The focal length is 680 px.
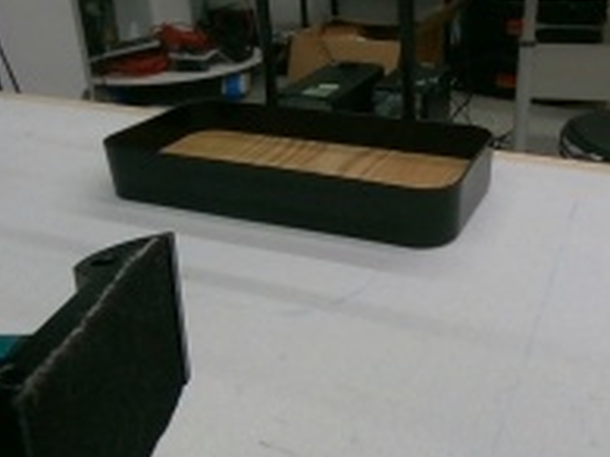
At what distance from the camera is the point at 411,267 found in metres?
0.294

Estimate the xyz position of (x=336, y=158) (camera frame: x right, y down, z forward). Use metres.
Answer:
(0.019, -0.040, 0.394)

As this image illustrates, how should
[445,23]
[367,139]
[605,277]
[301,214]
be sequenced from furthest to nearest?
[445,23], [367,139], [301,214], [605,277]

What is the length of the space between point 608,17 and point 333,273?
2.364m

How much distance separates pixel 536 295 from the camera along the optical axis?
0.876 feet

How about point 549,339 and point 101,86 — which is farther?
point 101,86

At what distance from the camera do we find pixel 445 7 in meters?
2.619

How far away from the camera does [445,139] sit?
1.251 feet

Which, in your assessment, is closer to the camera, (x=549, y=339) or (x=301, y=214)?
(x=549, y=339)

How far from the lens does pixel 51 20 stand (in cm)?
197.4

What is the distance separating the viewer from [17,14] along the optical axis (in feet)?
6.202

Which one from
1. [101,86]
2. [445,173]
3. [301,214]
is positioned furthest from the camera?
[101,86]

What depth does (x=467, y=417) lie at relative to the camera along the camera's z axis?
0.207 meters

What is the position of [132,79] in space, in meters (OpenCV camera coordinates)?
(-0.576, -0.505, 2.403)

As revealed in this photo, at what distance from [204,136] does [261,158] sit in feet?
0.171

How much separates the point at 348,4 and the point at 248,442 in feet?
10.318

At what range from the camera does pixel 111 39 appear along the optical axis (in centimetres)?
269.6

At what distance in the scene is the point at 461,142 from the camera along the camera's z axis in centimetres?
37.5

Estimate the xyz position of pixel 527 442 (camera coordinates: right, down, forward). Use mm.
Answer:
(66, 64, 195)

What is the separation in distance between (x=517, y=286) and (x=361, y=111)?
5.030ft

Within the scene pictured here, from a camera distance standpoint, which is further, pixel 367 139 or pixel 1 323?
pixel 367 139

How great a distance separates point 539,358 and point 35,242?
0.788ft

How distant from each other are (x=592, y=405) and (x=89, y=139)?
1.253 feet
